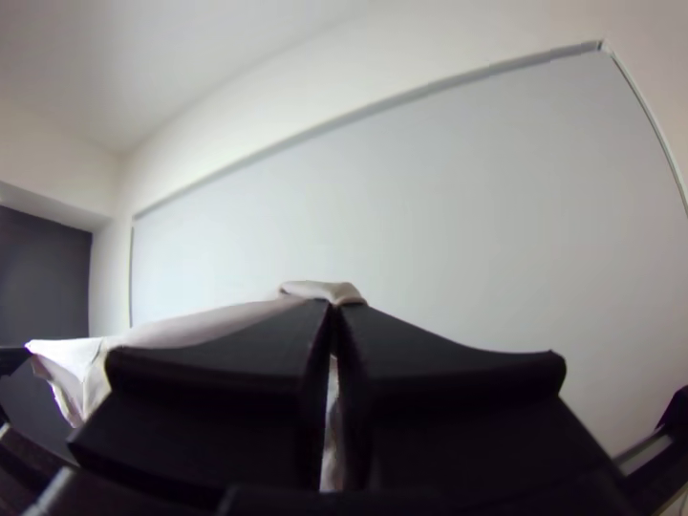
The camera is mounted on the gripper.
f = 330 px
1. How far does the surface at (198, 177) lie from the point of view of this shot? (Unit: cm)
102.1
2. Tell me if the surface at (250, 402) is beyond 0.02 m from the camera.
yes
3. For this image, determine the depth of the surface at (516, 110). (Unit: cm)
61.3
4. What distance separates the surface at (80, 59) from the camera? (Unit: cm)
79.7
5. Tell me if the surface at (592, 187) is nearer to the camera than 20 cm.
no
